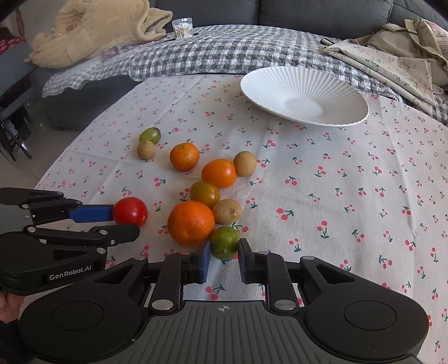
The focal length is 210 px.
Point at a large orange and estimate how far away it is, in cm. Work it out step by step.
Location: (191, 223)
Edge pixels: (178, 243), (203, 203)
Span in pixels = sqrt((203 - 178)**2 + (243 - 203)**2) = 47 px
Physical span ~ 4.2 cm
Depth = focal length * physical span / span in pixels = 210 * 4.2 / 47 = 18.8 cm
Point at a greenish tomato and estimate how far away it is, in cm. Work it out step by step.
Location: (205, 192)
Edge pixels: (190, 186), (220, 199)
Span in pixels = sqrt((220 - 190)**2 + (199 - 186)**2) = 33 px
Physical span ~ 3.3 cm
Depth = focal length * physical span / span in pixels = 210 * 3.3 / 33 = 21.0 cm
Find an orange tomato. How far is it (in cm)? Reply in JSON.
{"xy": [218, 173], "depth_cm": 21.7}
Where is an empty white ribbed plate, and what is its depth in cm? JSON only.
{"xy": [280, 81], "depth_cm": 34.4}
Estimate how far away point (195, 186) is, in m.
0.211
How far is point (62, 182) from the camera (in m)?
0.284
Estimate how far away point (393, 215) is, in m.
0.182
